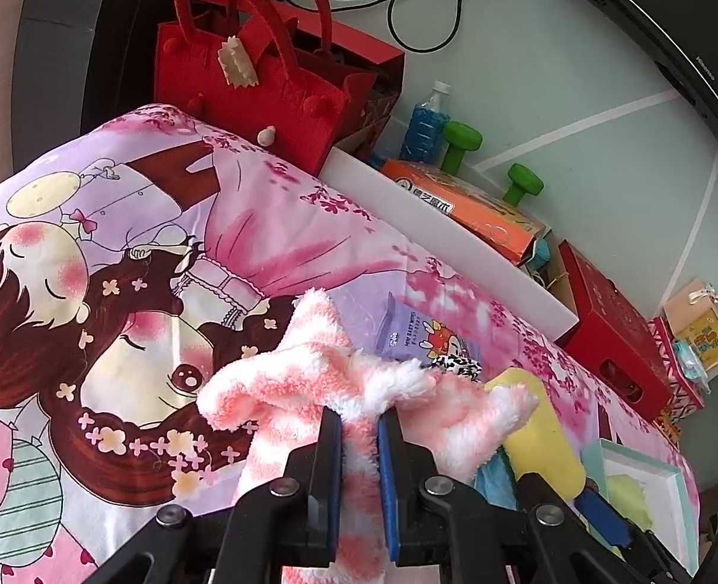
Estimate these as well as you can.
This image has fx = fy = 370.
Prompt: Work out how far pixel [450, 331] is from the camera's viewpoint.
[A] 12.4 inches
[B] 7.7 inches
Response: [A] 12.4 inches

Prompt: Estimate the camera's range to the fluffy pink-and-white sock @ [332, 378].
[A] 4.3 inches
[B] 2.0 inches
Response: [A] 4.3 inches

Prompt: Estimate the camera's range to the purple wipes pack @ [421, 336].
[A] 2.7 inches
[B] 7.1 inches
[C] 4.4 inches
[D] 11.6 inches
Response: [D] 11.6 inches

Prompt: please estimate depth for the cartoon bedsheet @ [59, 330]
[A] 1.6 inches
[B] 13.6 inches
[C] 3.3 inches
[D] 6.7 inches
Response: [D] 6.7 inches

